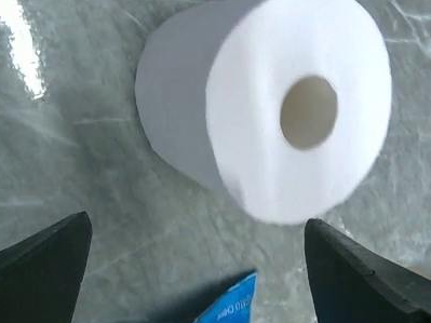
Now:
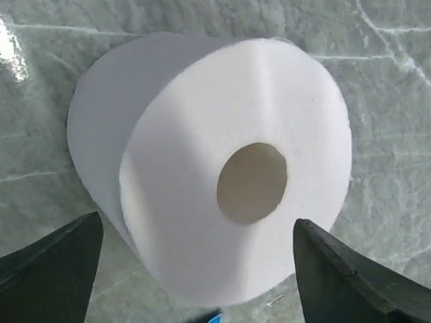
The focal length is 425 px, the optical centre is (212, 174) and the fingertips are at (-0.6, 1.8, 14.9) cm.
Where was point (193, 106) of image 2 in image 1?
[267, 36]
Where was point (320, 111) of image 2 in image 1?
[367, 56]
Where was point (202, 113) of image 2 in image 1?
[273, 43]
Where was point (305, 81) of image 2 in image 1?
[356, 27]
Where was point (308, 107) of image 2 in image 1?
[357, 50]
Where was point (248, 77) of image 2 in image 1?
[311, 16]
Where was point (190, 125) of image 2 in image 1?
[263, 52]
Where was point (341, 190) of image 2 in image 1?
[380, 136]
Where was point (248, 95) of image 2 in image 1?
[311, 32]
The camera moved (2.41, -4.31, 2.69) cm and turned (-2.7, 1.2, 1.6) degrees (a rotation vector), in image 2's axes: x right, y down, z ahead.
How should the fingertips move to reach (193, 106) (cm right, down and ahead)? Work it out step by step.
Same point in image 1: (267, 36)
Lens distortion: small
With the camera's turn undone = (267, 36) rotated by (2.7, -1.2, -1.6) degrees = (255, 12)
Disparity in y = 12 - 106 = -94 px
Pixels from centre = 12 - 174 = -162 px
Depth = (focal length * move down - pixels from centre * move ahead) / disparity = (425 * (-4.31) - (-162) * 2.69) / (-94) = (-1831.75 - (-435.78)) / (-94) = -1395.97 / (-94) = 14.9 cm
Right of the camera = (x - centre x) * depth / focal length = (193 - 212) * 14.9 / 425 = -0.7 cm
Down from the camera = (y - centre y) * depth / focal length = (106 - 174) * 14.9 / 425 = -2.4 cm
From the fingertips = (right, down, depth) - fingertips = (-0.7, -2.4, 14.9) - (-0.6, 1.8, 14.9) = (-0.1, -4.2, 0.0) cm
Would closing now pinch that exact spot? no
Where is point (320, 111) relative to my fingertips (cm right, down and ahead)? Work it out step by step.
Same point in image 1: (367, 56)
Lens distortion: small
With the camera's turn undone = (367, 56) rotated by (2.7, -1.2, -1.6) degrees = (356, 31)
Disparity in y = 31 - 111 = -80 px
Pixels from centre = 31 - 174 = -143 px
Depth = (focal length * move down - pixels from centre * move ahead) / disparity = (425 * (-4.31) - (-143) * 2.69) / (-80) = (-1831.75 - (-384.67)) / (-80) = -1447.08 / (-80) = 18.1 cm
Right of the camera = (x - centre x) * depth / focal length = (320 - 212) * 18.1 / 425 = 4.6 cm
Down from the camera = (y - centre y) * depth / focal length = (111 - 174) * 18.1 / 425 = -2.7 cm
From the fingertips = (right, down, depth) - fingertips = (4.6, -2.7, 18.1) - (-0.6, 1.8, 14.9) = (5.2, -4.5, 3.2) cm
Would closing now pinch that exact spot? no
